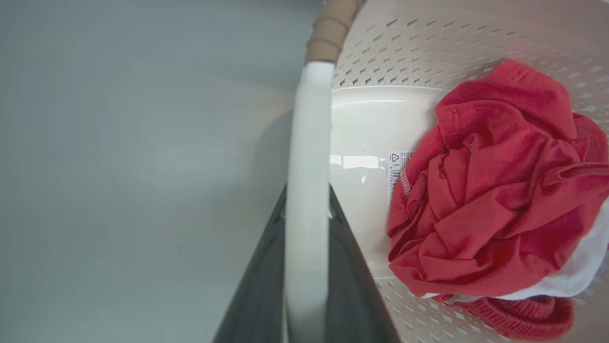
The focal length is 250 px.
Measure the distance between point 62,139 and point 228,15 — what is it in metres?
0.158

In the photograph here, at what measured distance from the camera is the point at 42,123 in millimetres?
171

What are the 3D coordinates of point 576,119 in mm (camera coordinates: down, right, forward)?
(-41, 215, 180)

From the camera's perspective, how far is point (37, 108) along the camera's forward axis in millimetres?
169

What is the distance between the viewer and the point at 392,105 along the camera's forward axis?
0.715 feet

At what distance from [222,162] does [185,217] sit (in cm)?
5.5

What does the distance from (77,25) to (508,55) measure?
313 mm

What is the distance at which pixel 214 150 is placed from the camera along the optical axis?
20.4cm

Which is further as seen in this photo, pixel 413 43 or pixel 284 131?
pixel 284 131

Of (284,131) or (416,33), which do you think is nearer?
(416,33)

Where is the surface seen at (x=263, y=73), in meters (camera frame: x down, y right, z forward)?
(-0.083, -0.034, 0.208)

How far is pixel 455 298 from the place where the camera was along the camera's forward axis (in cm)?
17.3

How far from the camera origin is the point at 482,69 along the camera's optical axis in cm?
18.9

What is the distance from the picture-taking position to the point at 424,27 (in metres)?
0.148

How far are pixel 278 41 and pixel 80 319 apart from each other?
0.282 m

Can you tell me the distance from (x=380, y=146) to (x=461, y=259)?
0.349 feet

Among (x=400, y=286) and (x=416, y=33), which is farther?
(x=400, y=286)

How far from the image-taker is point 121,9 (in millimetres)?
176

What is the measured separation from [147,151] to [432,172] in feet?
0.749

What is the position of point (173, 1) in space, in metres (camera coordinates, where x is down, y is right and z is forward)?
(-0.130, -0.100, 0.185)

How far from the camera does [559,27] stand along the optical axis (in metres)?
0.141
